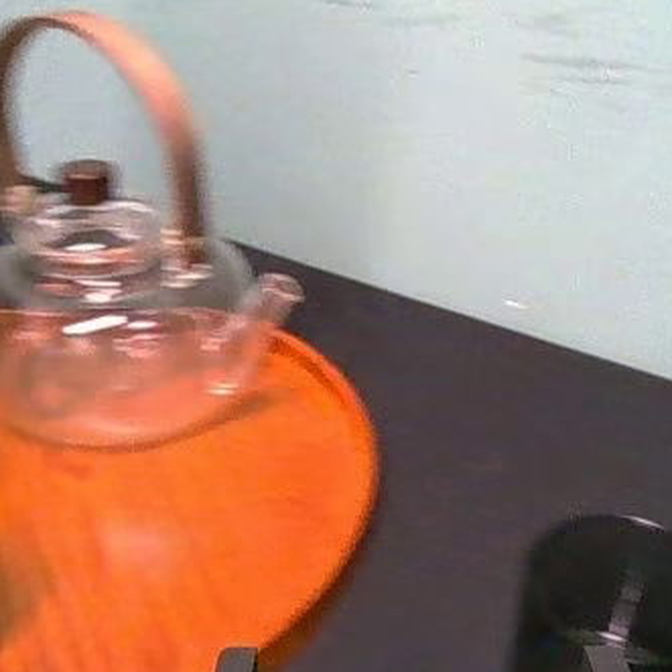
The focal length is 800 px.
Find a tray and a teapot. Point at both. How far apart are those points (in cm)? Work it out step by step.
Tray: at (128, 563), depth ~ 32.7 cm
Teapot: at (118, 327), depth ~ 35.9 cm
Difference in the image plane ~ 10.2 cm
Depth difference = 35.9 - 32.7 = 3.2 cm
Total distance = sqrt(difference in the image plane**2 + depth difference**2) = sqrt(10.2**2 + 3.2**2) = 10.7 cm
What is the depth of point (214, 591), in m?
0.31
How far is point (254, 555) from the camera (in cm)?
33.2
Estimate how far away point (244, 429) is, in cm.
40.8
